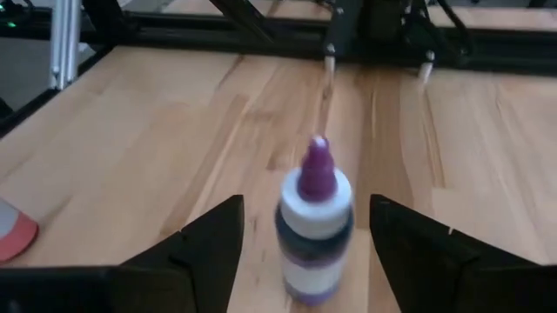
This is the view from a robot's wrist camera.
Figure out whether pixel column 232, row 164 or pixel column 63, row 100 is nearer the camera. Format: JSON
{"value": "pixel column 232, row 164"}
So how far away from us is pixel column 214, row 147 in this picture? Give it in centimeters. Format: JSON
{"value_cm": 25.7}
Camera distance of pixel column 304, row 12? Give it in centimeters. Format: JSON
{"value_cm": 44.5}
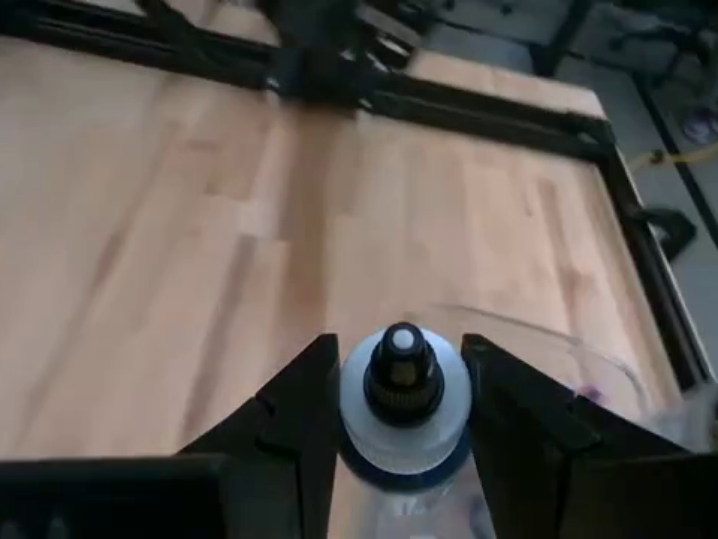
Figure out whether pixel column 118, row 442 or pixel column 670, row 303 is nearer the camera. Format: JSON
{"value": "pixel column 118, row 442"}
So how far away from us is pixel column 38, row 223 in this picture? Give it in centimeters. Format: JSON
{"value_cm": 39.2}
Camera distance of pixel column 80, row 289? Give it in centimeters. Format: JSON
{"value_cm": 36.5}
